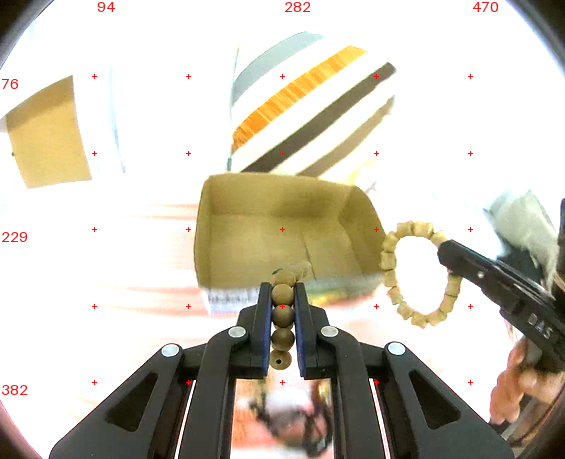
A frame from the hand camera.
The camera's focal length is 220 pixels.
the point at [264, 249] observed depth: 36.8 cm
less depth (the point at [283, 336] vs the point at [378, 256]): The point at [283, 336]
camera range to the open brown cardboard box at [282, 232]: 40.4 cm
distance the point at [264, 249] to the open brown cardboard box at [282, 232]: 5.5 cm
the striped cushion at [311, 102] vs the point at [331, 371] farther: The striped cushion at [311, 102]
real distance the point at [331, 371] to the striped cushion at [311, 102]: 43.1 cm
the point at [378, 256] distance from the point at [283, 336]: 29.3 cm
